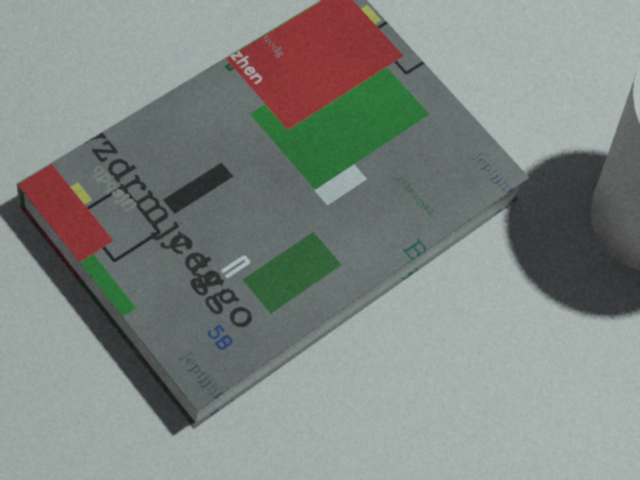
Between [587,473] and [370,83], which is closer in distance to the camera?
[587,473]

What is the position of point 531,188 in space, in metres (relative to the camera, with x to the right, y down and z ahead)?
(0.105, -0.026, 0.778)

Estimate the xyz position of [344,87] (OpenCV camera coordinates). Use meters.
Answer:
(0.012, -0.074, 0.762)

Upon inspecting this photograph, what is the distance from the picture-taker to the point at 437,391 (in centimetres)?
72.4

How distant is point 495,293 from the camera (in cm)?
75.0

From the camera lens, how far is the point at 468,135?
29.90 inches

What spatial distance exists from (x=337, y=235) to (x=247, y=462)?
0.113 metres

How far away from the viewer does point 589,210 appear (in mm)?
777

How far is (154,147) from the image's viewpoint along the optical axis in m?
0.734

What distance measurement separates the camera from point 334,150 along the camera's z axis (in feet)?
2.447

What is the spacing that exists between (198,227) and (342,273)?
0.228 feet

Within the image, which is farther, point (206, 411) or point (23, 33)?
point (23, 33)

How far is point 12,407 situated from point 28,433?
0.014 metres

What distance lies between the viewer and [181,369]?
0.687 meters

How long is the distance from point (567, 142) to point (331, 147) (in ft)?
0.423

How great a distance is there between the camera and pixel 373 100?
0.761 m
